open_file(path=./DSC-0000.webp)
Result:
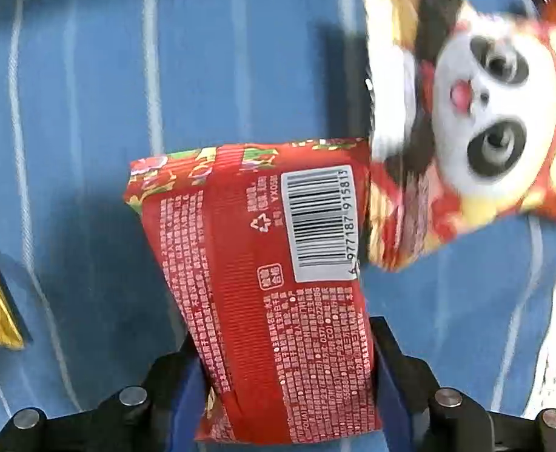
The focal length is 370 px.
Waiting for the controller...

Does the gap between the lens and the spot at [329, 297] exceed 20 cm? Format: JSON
{"result": false}

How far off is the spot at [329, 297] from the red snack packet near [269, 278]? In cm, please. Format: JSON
{"result_cm": 1.5}

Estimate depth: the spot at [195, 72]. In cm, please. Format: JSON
{"result_cm": 10.9}

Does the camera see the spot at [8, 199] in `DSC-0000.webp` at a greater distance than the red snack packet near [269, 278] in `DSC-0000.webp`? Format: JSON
{"result": true}

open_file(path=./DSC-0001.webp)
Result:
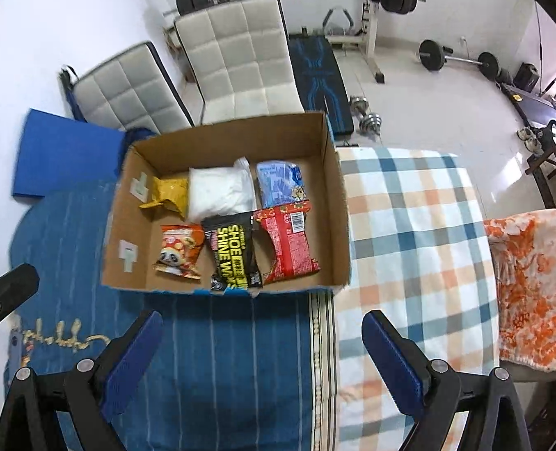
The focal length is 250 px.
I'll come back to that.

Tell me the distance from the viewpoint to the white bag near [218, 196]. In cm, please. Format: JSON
{"result_cm": 39.7}

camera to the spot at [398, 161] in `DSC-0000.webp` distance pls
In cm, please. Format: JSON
{"result_cm": 9.2}

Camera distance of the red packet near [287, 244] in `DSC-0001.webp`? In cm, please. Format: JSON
{"result_cm": 36.0}

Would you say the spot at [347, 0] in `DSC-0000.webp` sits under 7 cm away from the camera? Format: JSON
{"result": false}

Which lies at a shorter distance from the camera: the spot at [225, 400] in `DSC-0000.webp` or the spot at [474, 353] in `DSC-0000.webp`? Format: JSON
{"result": "spot at [225, 400] in `DSC-0000.webp`"}

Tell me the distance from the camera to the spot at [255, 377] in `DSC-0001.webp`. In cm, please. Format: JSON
{"result_cm": 31.5}

